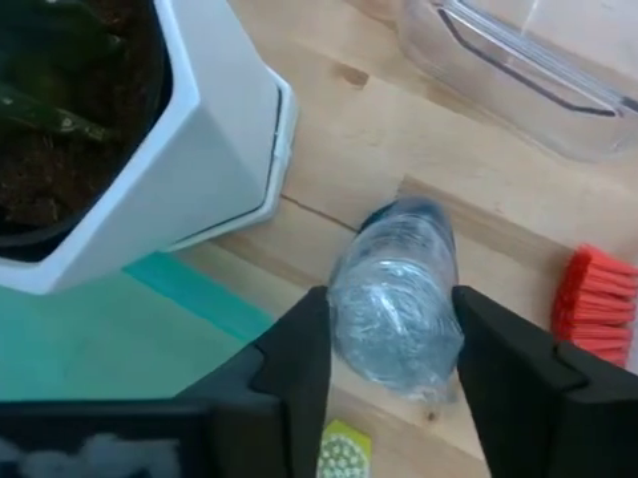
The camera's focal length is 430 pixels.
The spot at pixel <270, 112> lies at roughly 22.7 cm from the camera.
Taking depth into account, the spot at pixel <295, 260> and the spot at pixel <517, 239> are 13.0 cm apart.
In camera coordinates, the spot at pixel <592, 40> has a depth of 22.6 cm.
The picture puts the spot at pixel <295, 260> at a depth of 26.2 cm.
